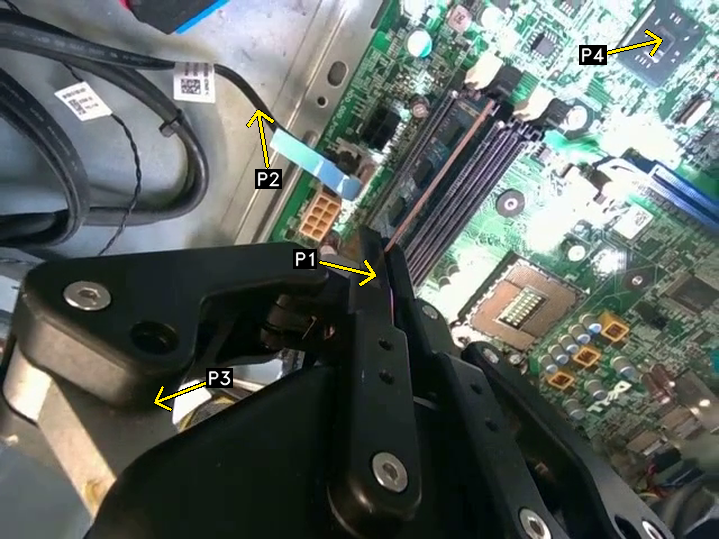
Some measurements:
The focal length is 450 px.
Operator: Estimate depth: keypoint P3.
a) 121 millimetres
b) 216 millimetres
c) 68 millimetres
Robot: c
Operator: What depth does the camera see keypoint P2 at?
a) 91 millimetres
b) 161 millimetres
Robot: b
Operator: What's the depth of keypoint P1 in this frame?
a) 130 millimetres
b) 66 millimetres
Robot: a
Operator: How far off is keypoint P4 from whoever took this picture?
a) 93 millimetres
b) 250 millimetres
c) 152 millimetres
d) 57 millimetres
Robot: c
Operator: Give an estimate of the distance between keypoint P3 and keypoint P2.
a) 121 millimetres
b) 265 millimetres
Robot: a
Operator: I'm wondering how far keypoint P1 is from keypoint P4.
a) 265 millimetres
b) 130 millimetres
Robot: b
